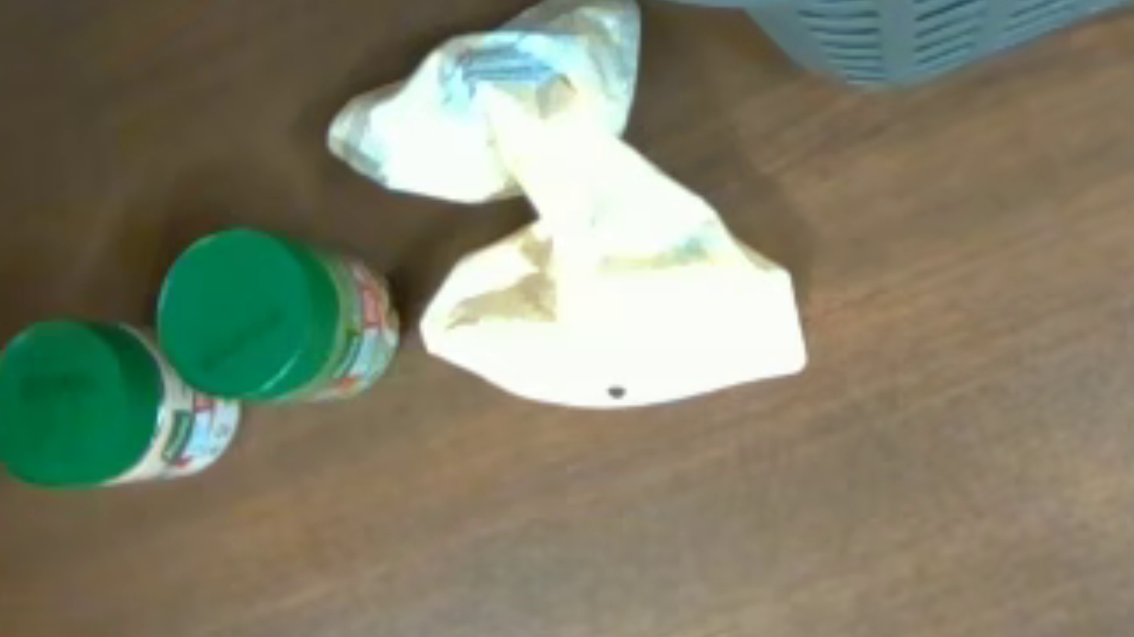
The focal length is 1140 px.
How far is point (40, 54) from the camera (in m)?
0.570
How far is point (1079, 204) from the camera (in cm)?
45.4
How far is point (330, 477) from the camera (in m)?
0.508
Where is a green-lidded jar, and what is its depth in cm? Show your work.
Location: (99, 421)
Edges: (112, 327), (112, 481)
Size in pixels = 481 - 327 = 154 px
Real size ~ 6.1 cm
Depth = focal length * real size / size in pixels = 1140 * 6.1 / 154 = 45.2 cm
